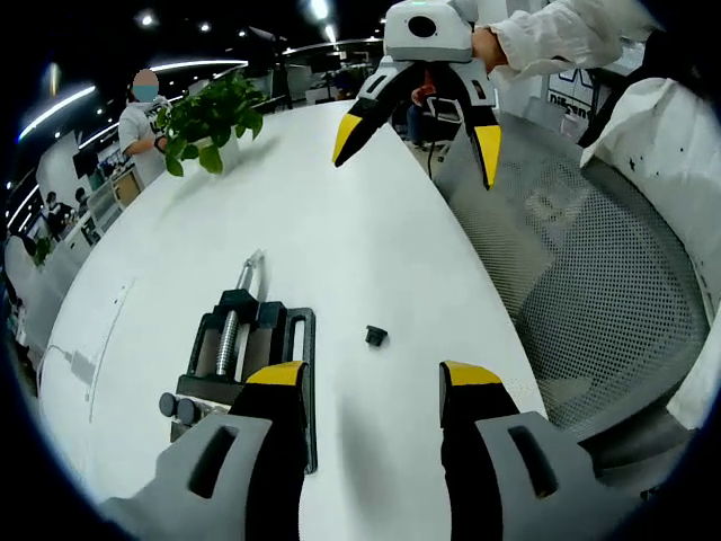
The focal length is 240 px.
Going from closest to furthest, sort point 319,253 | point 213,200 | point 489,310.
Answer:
point 489,310
point 319,253
point 213,200

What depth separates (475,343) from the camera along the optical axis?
0.19 meters

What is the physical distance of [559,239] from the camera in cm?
19.3

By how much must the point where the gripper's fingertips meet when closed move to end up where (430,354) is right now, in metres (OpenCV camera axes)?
(0.048, 0.018, 0.071)

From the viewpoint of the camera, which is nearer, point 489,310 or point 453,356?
point 453,356

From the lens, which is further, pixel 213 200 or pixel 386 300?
pixel 213 200

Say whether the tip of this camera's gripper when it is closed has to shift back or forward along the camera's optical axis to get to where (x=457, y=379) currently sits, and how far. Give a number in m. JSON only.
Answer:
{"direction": "back", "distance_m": 0.029}

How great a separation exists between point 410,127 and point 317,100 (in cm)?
286.9

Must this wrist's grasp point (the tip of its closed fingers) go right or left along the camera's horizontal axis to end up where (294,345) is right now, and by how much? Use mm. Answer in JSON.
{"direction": "left", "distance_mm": 72}

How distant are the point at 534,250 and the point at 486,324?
0.349ft

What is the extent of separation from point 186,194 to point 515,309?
0.79m

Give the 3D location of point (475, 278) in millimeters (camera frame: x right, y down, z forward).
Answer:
(114, 17, 239)

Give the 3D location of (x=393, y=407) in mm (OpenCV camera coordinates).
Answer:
(18, 109, 157)

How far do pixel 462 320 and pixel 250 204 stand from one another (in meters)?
0.40

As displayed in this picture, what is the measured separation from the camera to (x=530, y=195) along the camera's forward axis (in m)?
0.23

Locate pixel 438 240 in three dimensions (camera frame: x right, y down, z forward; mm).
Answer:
(86, -29, 288)

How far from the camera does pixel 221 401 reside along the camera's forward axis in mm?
119

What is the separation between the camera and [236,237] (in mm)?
329

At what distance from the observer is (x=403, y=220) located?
12.68 inches

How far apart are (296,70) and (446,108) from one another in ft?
14.40

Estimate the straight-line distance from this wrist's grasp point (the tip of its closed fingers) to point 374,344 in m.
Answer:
0.08

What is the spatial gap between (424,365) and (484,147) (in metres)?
0.17

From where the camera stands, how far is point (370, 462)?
126mm

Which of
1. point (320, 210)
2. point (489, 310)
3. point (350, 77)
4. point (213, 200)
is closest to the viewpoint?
point (489, 310)

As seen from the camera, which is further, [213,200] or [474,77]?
[213,200]

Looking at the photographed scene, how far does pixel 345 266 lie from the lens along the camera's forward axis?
0.27 metres

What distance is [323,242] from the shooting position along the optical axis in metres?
0.30
